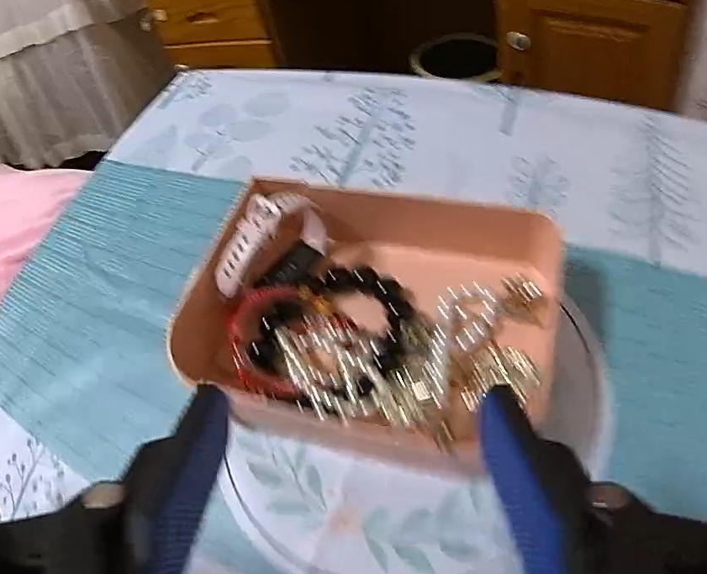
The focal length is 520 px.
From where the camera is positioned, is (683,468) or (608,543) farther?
(683,468)

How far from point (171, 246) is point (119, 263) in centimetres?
4.4

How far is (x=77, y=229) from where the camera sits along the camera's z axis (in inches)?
15.03

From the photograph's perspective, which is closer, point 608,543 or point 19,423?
point 608,543

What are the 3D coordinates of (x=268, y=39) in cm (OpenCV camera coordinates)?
(-18.9, -54.8, 103.8)

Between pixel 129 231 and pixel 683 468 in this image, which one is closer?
pixel 683 468

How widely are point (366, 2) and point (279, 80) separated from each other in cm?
100.9

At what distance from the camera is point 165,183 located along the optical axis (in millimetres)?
389

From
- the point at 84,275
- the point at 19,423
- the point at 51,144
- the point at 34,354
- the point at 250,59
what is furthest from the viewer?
the point at 51,144

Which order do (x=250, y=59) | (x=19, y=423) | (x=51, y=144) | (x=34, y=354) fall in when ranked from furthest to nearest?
(x=51, y=144) > (x=250, y=59) > (x=34, y=354) > (x=19, y=423)

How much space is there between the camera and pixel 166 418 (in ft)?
0.89

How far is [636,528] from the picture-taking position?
0.07m

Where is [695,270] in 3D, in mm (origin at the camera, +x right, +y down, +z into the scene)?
(202, -7, 256)

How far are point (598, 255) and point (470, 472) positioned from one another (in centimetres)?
14.8

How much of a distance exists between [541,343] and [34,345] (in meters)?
0.34

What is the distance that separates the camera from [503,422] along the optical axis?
0.10 metres

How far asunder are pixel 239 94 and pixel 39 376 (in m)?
0.30

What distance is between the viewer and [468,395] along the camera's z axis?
0.23 metres

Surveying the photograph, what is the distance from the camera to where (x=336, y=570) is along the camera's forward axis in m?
0.21

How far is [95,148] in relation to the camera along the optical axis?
4.725 ft

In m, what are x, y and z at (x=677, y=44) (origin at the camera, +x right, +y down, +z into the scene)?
(0.569, -0.415, 0.694)

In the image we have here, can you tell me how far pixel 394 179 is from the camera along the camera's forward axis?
342mm

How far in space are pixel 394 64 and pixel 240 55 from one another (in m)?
0.49
